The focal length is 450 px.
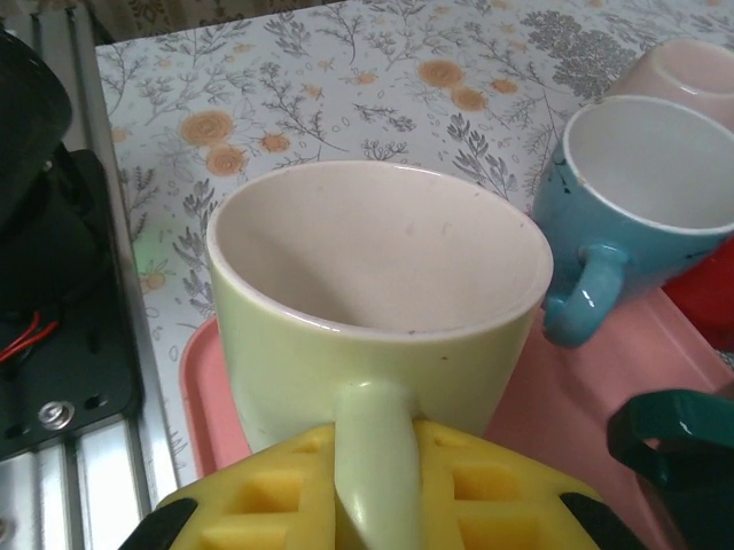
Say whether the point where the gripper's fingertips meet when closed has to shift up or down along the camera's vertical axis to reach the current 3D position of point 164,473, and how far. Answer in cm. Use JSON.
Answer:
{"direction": "down", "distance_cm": 5.9}

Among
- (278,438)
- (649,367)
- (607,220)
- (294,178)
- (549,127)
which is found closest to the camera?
(278,438)

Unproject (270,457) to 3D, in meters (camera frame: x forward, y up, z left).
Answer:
(0.075, -0.031, 0.017)

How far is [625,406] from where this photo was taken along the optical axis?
0.15 m

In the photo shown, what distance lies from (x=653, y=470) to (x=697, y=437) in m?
0.06

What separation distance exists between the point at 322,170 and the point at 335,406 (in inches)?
2.87

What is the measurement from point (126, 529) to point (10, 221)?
0.15m

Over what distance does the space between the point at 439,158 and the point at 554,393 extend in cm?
18.3

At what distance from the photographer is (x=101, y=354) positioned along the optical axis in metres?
0.23

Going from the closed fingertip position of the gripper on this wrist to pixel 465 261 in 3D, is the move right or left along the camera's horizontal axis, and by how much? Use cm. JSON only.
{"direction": "right", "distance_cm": 2.8}

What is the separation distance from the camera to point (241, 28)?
41.7 centimetres

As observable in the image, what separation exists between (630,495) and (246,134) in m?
0.33

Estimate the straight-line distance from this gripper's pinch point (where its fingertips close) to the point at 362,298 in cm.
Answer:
6.8

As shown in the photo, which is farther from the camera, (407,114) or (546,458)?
(407,114)

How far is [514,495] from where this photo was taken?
0.07 m

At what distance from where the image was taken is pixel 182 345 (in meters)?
0.25

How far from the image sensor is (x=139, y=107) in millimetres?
351

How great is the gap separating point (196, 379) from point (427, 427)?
176 millimetres

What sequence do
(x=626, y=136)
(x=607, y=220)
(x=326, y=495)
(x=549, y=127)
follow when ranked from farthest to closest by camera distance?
1. (x=549, y=127)
2. (x=626, y=136)
3. (x=607, y=220)
4. (x=326, y=495)

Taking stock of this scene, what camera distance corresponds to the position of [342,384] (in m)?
0.08

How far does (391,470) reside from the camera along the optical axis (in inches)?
2.63

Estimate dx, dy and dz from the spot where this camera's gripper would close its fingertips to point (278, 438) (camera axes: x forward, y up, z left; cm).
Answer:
(0.8, -0.2, 2.2)

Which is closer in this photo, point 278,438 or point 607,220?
point 278,438

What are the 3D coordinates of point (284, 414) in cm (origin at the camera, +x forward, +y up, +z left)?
(9.4, -2.9, 1.8)

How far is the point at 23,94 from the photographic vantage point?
0.561ft

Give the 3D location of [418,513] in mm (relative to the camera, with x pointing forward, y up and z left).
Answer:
(62, -33, -7)
